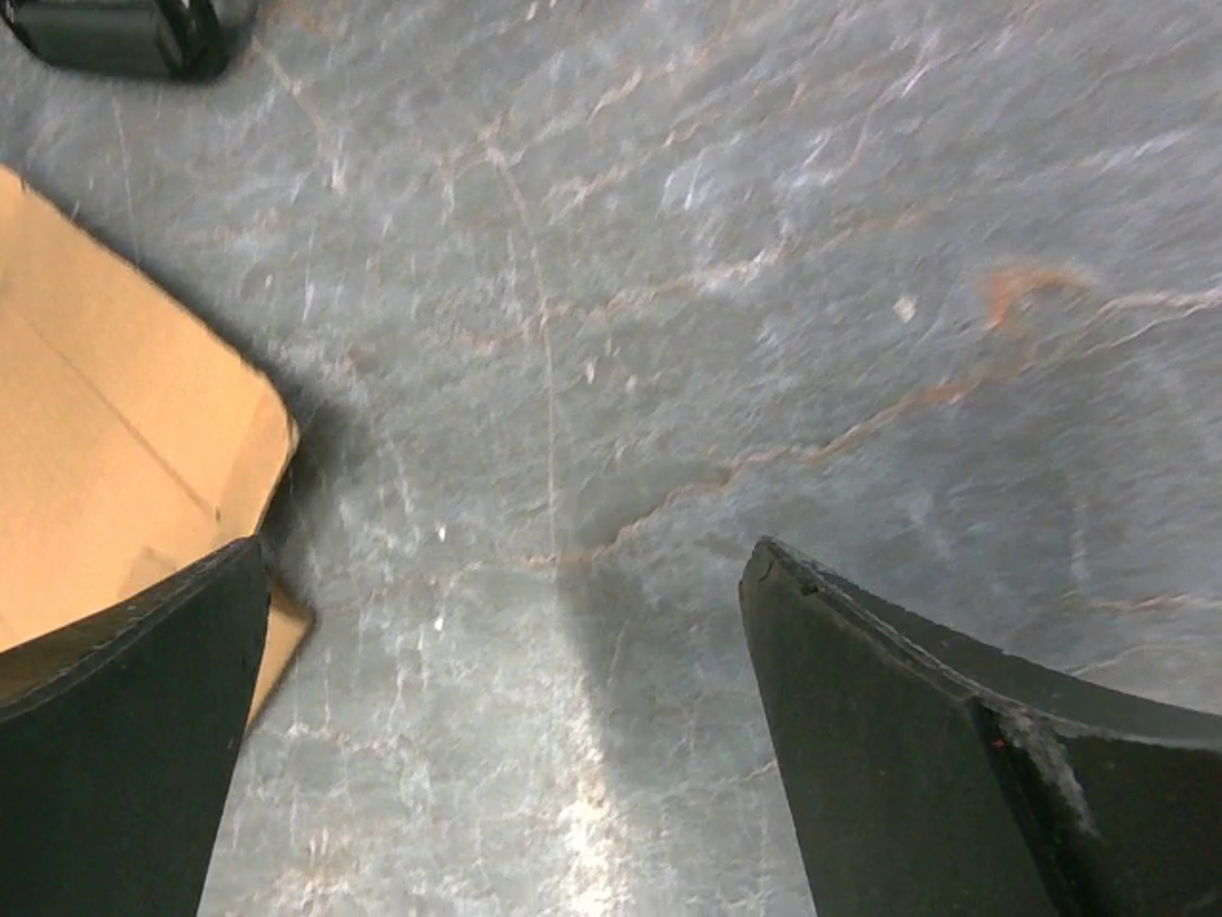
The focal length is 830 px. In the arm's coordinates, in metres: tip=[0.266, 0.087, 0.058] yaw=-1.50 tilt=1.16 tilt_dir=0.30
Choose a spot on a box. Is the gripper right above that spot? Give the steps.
Box: pixel (41, 469)
Spot straight below the gripper: (610, 575)
Error right in the picture: about -0.226 m
Error up in the picture: about 0.047 m
Picture right, in the arm's axes = (cos(yaw), sin(yaw)) = (cos(-1.50), sin(-1.50)) = (0.071, -0.997)
Picture up, in the arm's axes = (-sin(yaw), cos(yaw)) = (0.997, 0.071)
Move = error right * picture right + error up * picture up = -0.226 * (0.071, -0.997) + 0.047 * (0.997, 0.071) = (0.031, 0.229) m
New position = tip + move = (0.266, 0.087) + (0.031, 0.229) = (0.297, 0.316) m
Distance to move = sqrt(0.031^2 + 0.229^2) = 0.231 m
Lined up (within 0.02 m)? 0.231 >= 0.02, so no
